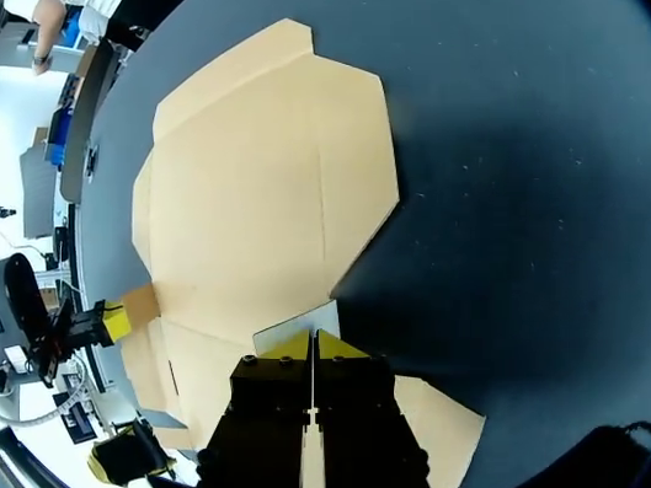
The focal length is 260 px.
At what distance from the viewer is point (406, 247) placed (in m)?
0.109

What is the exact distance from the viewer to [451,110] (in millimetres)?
95

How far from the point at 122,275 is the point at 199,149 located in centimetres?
22.9

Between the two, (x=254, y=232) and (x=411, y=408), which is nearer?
(x=411, y=408)

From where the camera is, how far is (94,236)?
0.354 meters

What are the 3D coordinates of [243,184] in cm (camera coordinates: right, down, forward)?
(-5.0, -3.6, 15.0)

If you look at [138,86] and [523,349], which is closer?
[523,349]

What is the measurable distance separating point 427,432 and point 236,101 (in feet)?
0.767

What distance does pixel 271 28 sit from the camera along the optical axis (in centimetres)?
13.5

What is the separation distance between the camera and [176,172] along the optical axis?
0.187 metres

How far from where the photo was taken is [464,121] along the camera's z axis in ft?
0.303

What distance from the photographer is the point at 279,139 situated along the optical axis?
0.446ft

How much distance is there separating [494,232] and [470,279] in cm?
2.2

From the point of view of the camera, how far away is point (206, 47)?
0.176 m

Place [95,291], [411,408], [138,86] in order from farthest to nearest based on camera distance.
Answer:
[95,291]
[138,86]
[411,408]

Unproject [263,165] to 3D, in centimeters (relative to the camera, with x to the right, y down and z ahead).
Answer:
(-3.5, -4.5, 14.1)

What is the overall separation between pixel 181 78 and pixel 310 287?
24.4 centimetres

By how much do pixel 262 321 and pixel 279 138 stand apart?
0.107 m

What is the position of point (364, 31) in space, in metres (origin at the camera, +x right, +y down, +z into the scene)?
(0.024, -0.120, 0.109)

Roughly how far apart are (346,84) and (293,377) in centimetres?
13.2

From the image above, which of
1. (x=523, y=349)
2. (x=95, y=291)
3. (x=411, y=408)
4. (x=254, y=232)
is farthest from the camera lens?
(x=95, y=291)

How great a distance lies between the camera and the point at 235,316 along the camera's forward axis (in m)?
0.159

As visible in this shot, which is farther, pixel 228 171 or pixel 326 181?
pixel 228 171
